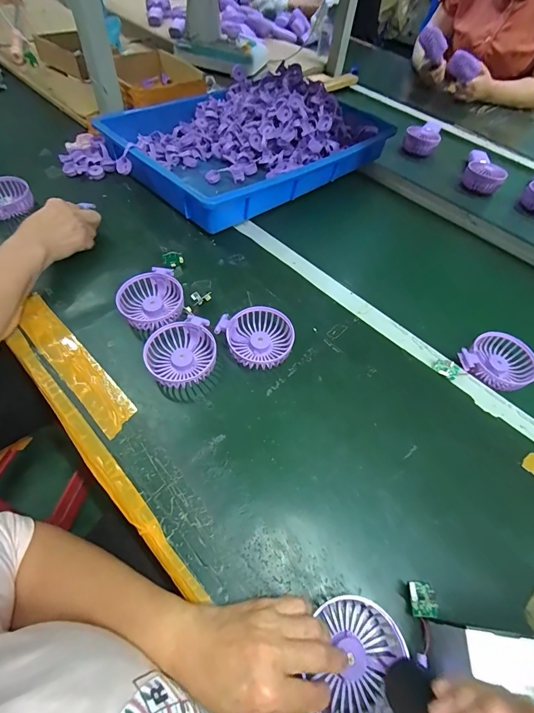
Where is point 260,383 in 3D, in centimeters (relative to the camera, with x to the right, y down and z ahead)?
(-0.8, 3.6, 45.4)

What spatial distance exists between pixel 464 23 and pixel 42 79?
4.174 ft

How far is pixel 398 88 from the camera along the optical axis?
123.0 cm

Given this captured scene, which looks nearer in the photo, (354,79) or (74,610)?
(74,610)

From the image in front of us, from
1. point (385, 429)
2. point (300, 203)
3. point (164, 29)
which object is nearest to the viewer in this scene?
point (385, 429)

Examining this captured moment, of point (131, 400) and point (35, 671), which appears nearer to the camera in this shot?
point (35, 671)

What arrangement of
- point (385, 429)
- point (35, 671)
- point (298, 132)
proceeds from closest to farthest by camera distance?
point (35, 671) < point (385, 429) < point (298, 132)

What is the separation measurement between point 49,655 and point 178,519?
5.76 inches

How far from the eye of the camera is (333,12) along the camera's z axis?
1017mm

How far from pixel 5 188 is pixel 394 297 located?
824 millimetres

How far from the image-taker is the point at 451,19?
3.640 ft

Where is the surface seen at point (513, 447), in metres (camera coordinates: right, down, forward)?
(0.302, 0.112, 0.418)

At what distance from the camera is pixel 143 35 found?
1.047 meters

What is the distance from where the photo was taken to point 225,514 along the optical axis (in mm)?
365

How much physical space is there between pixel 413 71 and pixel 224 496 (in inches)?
59.22

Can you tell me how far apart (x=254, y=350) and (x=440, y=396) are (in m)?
0.255

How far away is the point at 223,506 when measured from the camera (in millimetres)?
370

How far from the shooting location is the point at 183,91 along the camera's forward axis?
0.779 metres

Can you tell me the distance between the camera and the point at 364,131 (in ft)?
2.416

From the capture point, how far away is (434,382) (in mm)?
465

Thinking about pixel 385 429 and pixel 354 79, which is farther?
pixel 354 79

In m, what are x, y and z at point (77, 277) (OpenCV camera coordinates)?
(-0.301, -0.126, 0.549)

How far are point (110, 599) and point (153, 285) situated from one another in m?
0.381
